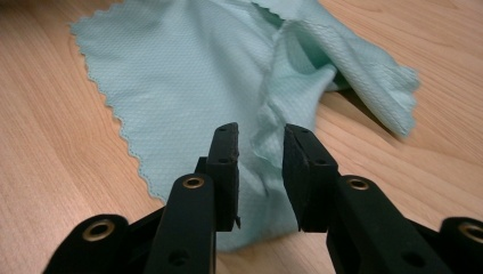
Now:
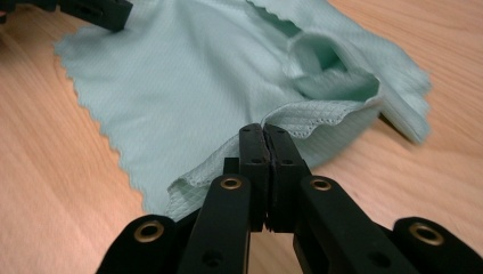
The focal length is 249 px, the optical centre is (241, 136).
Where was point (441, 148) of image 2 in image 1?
[420, 146]
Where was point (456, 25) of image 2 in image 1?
[443, 42]
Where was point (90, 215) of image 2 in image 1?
[88, 175]
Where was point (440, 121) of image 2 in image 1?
[421, 123]
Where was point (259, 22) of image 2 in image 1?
[262, 23]
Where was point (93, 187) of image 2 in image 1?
[94, 151]
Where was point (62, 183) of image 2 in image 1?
[64, 145]
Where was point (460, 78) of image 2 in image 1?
[443, 87]
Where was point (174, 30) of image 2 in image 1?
[184, 22]
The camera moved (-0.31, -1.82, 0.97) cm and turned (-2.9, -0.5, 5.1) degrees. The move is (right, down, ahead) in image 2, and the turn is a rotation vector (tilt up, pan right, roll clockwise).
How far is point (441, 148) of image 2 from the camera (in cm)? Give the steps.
In image 1: (420, 146)
Lens distortion: small
With the camera's turn undone = (420, 146) rotated by (2.9, 0.5, -5.1) degrees = (423, 117)
Shift in y = 117 - 148 = -31 px
Pixels from centre = 117 - 136 = -19 px
Depth = (focal length × move down - pixels from centre × move ahead) / shift = (249 × (-1.82) - (-19) × 0.97) / (-31) = (-453.18 - (-18.43)) / (-31) = -434.75 / (-31) = 14.0 cm
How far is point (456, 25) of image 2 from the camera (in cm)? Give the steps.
In image 1: (443, 42)
Lens distortion: small
With the camera's turn undone = (443, 42) rotated by (2.9, 0.5, -5.1) degrees = (441, 8)
Shift in y = 8 - 25 = -17 px
Pixels from centre = 8 - 136 = -128 px
Depth = (focal length × move down - pixels from centre × move ahead) / shift = (249 × (-1.82) - (-128) × 0.97) / (-17) = (-453.18 - (-124.16)) / (-17) = -329.02 / (-17) = 19.4 cm
